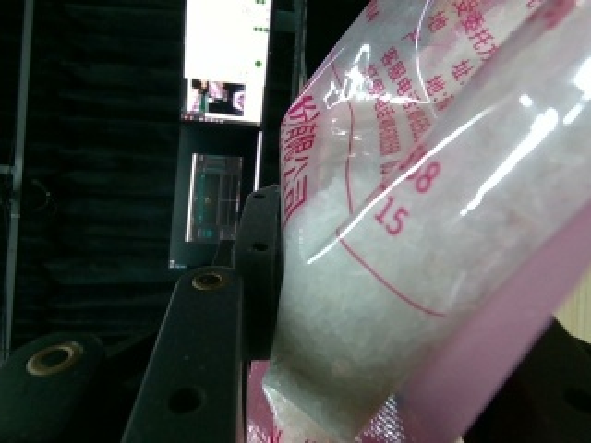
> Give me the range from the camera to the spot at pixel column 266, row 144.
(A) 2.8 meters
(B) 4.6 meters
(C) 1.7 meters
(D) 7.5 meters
C
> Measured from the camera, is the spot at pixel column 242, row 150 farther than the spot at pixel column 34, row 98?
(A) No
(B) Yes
A
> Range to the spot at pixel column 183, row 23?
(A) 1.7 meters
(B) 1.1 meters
A
